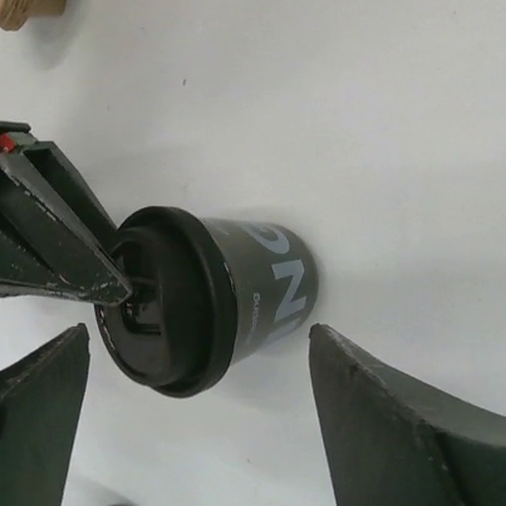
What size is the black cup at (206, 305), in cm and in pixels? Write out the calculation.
True span ≈ 7.6 cm
Opposite edges: (192, 394), (220, 220)
Span in the image = √((220 − 192)² + (394 − 220)²) = 176 px
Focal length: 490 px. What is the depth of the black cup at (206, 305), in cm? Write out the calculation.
Depth = focal length × true span / span in the image = 490 × 7.6 / 176 = 21.2 cm
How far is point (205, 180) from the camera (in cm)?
32.2
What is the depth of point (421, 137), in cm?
22.3
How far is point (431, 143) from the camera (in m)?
0.220
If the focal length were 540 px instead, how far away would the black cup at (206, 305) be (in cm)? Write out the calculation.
Depth = focal length × true span / span in the image = 540 × 7.6 / 176 = 23.3 cm
